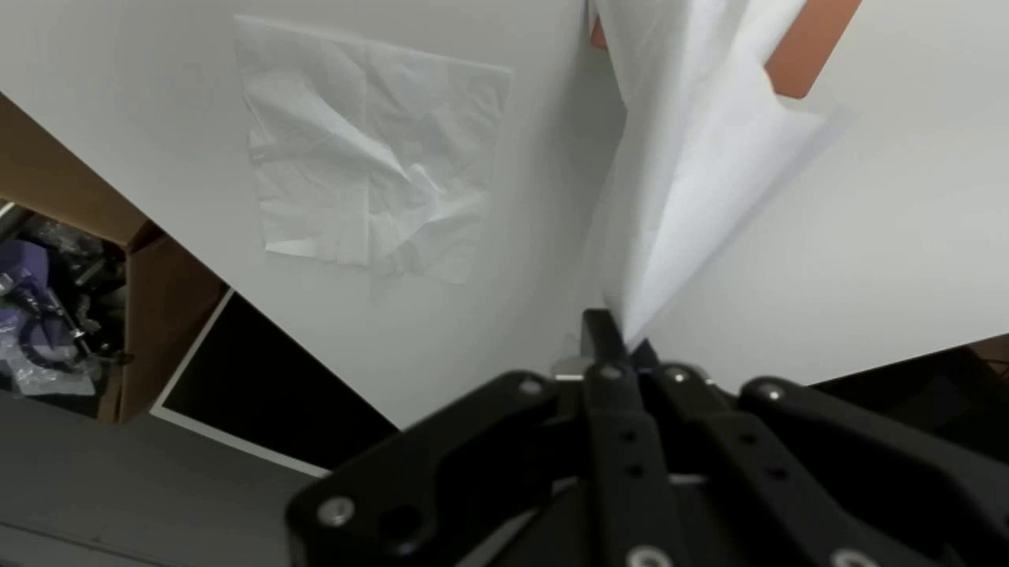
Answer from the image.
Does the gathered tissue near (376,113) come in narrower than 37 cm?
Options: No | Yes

Yes

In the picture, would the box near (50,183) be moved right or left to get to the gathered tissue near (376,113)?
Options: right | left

right

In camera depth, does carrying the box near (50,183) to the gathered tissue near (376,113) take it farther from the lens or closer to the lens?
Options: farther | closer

closer

